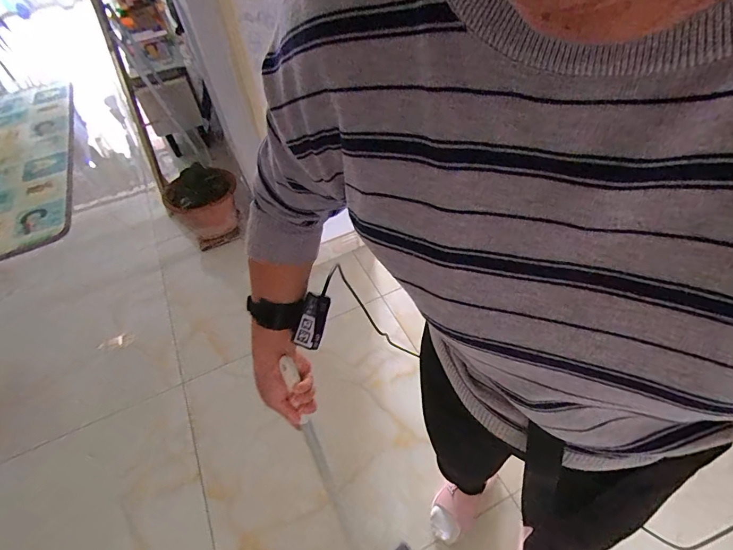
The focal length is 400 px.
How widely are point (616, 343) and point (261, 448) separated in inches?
49.83

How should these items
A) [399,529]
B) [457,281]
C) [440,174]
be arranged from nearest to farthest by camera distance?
[440,174]
[457,281]
[399,529]

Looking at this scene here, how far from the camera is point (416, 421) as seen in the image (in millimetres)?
1279

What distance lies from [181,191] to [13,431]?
3.473 ft

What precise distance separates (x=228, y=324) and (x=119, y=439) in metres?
0.482

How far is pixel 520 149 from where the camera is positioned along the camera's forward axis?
19.8cm

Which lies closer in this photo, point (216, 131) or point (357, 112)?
point (357, 112)

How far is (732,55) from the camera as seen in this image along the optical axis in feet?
0.467

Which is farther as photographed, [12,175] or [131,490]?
[12,175]

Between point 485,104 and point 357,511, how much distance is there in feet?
3.849

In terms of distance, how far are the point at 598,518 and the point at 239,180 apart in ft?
5.425

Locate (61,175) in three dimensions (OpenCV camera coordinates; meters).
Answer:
(-1.595, -0.521, 2.077)

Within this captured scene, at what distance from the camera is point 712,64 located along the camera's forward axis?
146mm

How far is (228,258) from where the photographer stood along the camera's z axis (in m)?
1.627

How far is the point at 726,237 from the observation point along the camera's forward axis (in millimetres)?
172

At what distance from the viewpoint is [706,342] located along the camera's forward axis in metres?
0.195

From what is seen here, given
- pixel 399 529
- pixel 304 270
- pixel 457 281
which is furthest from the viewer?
pixel 399 529

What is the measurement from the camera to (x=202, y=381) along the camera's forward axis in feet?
4.454

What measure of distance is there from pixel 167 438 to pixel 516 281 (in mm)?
1378

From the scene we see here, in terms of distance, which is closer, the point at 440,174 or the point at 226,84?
the point at 440,174

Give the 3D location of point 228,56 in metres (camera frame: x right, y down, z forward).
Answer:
(-0.490, -0.775, 1.409)

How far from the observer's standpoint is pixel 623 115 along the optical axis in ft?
0.549

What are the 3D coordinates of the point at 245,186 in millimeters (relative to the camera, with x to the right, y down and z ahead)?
(-530, -391, 1745)
